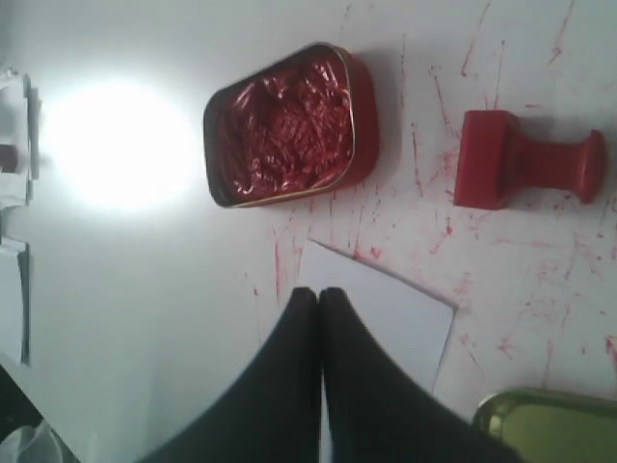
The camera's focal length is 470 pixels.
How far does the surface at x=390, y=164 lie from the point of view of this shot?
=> 0.251 meters
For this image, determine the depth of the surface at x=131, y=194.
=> 0.448 meters
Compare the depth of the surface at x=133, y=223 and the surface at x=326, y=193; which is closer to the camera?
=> the surface at x=326, y=193
